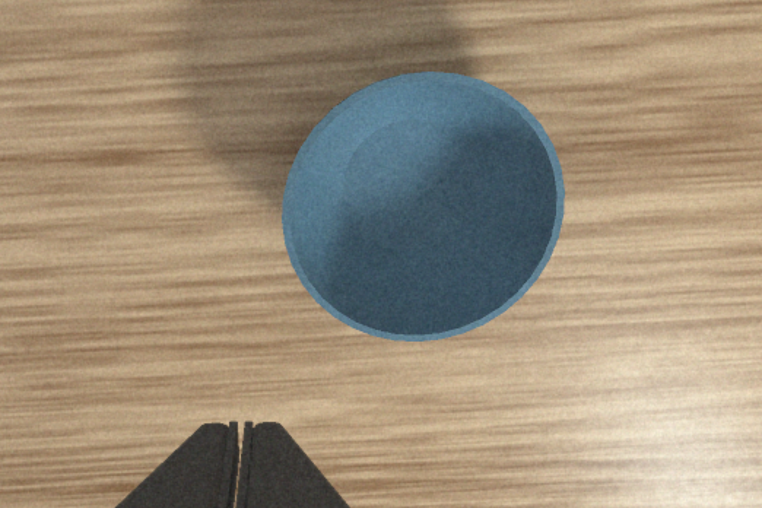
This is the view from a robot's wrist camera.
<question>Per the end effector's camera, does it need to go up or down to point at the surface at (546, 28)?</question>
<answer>up</answer>
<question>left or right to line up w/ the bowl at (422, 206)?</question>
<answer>right</answer>
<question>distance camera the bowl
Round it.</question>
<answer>approx. 34 cm</answer>
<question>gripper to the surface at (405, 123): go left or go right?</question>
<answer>right</answer>
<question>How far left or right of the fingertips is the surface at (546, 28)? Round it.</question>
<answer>right: 11 cm</answer>
